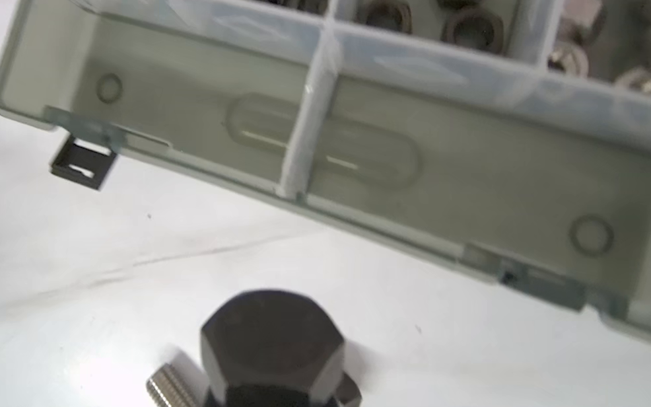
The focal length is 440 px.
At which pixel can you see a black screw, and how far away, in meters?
(273, 355), 0.077 meters

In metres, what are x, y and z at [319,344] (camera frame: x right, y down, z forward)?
(-0.002, 0.022, 0.079)

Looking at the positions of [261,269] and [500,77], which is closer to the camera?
[500,77]

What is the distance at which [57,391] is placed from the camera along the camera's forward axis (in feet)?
0.754

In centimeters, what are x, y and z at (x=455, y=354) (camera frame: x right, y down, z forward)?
(5.4, 5.9, 21.0)

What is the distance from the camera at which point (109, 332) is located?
227 millimetres

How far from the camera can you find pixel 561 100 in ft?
0.553

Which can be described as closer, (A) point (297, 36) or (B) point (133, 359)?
(A) point (297, 36)

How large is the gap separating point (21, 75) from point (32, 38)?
18mm

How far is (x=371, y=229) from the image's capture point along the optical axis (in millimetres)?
166

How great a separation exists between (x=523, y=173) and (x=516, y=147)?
0.036 ft

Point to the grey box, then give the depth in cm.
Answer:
(182, 94), 22.2 cm

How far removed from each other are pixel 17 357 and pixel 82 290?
5.2 cm

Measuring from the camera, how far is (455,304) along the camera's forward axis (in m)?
0.210

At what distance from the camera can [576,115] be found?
18.3 centimetres

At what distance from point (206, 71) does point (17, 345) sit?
0.573 feet

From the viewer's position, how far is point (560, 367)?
0.206 metres

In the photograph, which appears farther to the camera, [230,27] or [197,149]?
[197,149]

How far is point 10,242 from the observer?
23.4cm
